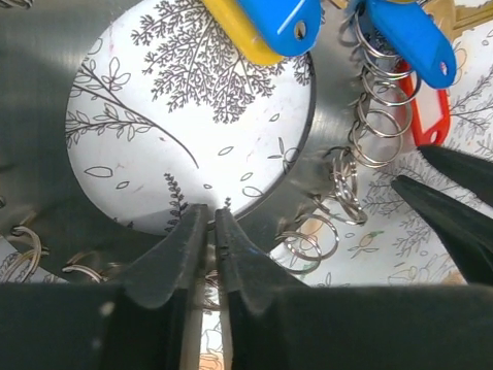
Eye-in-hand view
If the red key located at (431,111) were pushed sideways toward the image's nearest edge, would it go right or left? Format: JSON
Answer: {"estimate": "right"}
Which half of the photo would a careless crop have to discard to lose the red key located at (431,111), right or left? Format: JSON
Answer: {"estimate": "right"}
